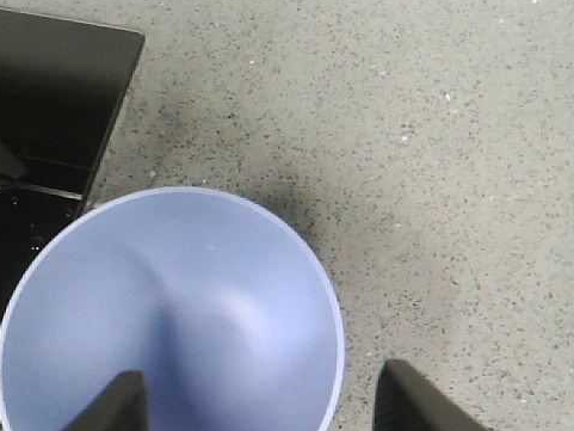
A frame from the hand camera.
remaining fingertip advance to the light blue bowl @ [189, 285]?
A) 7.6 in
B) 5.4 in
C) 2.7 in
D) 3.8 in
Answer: A) 7.6 in
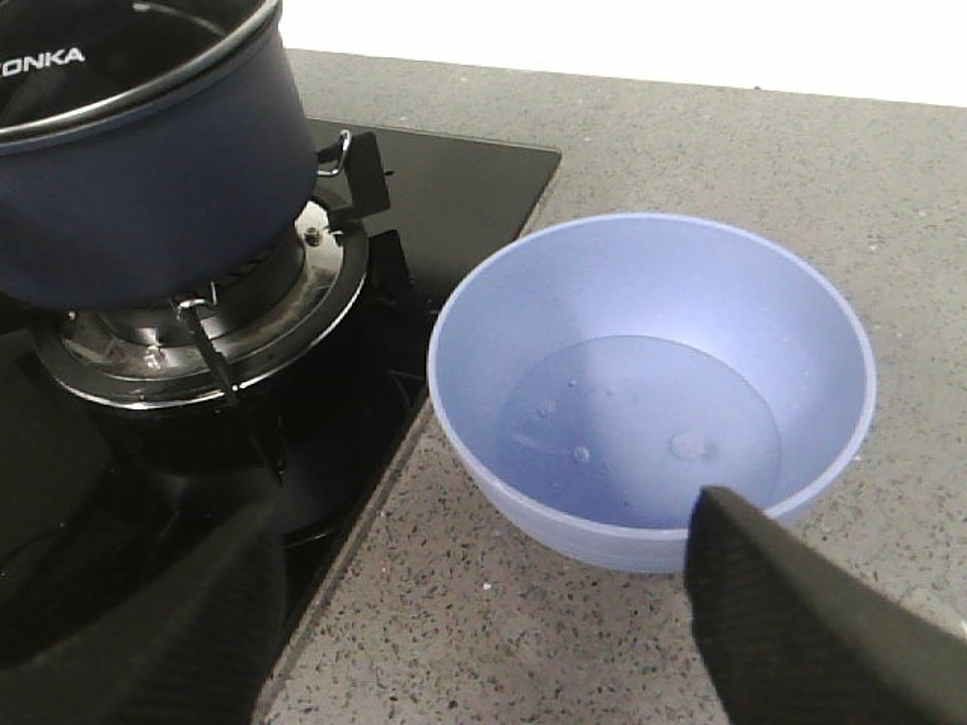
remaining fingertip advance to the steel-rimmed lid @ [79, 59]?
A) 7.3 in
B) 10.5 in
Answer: A) 7.3 in
